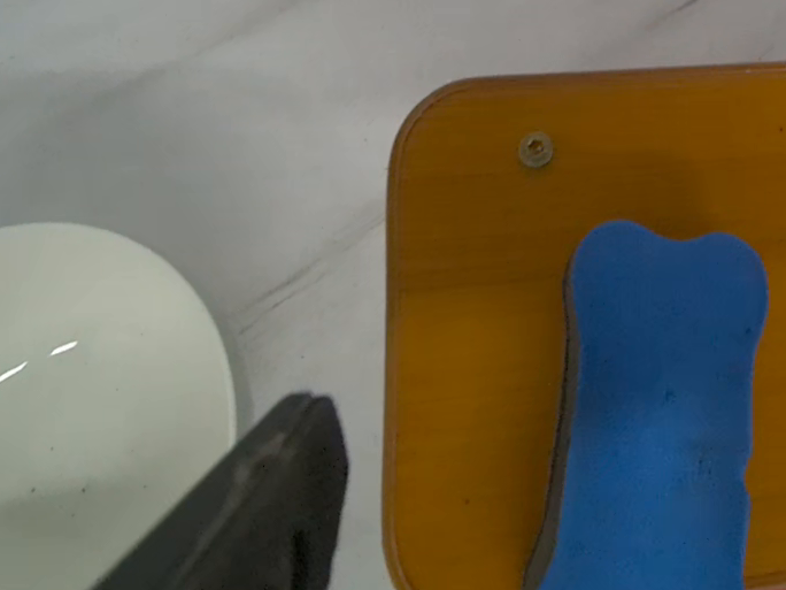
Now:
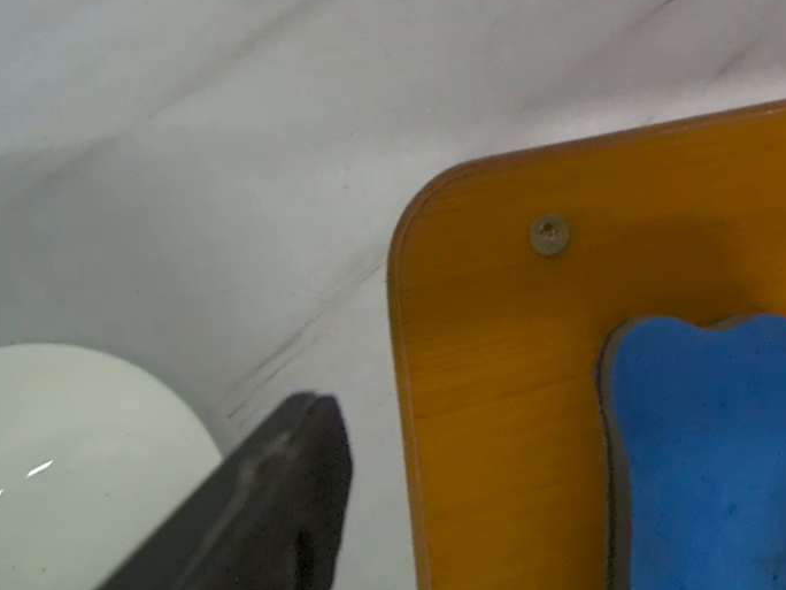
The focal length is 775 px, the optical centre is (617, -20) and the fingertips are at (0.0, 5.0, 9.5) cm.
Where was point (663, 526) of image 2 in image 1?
[602, 399]
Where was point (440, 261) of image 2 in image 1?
[436, 160]
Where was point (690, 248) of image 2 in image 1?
[662, 181]
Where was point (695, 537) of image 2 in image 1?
[631, 414]
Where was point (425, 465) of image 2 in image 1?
[403, 333]
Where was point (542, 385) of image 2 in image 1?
[515, 281]
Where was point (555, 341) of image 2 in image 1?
[531, 243]
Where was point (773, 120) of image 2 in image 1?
[751, 78]
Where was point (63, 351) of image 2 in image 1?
[102, 236]
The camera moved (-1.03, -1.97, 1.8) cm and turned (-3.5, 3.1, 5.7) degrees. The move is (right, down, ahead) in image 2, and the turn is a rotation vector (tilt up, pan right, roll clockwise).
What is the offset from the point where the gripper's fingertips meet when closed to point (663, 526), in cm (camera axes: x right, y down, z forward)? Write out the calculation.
Match in image 1: (602, 399)
Lens distortion: small
Corrected for the turn = (602, 399) rotated by (3.5, -3.1, -5.7) degrees = (599, 342)
Parallax in y = 342 - 526 = -184 px
Pixels from centre = 342 - (-20) = 362 px
Depth = (focal length × move down - pixels from centre × move ahead) / parallax = (775 × (-1.97) - 362 × 1.8) / (-184) = (-1526.75 - 651.6) / (-184) = -2178.35 / (-184) = 11.8 cm
Right of the camera ≈ 0.7 cm
Down from the camera ≈ 7.8 cm
Offset = (right, down, depth) - fingertips = (0.7, 7.8, 11.8) - (0.0, 5.0, 9.5) = (0.7, 2.8, 2.3) cm
Between the fingers? no
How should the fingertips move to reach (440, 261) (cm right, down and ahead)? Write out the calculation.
Match in image 1: (436, 160)
Lens distortion: small
Corrected for the turn = (436, 160) rotated by (3.5, -3.1, -5.7) degrees = (410, 132)
Parallax in y = 132 - 261 = -129 px
Pixels from centre = 132 - (-20) = 152 px
Depth = (focal length × move down - pixels from centre × move ahead) / parallax = (775 × (-1.97) - 152 × 1.8) / (-129) = (-1526.75 - 273.6) / (-129) = -1800.35 / (-129) = 14.0 cm
Right of the camera ≈ -3.2 cm
Down from the camera ≈ 4.8 cm
Offset = (right, down, depth) - fingertips = (-3.2, 4.8, 14.0) - (0.0, 5.0, 9.5) = (-3.2, -0.2, 4.5) cm
Between the fingers? no
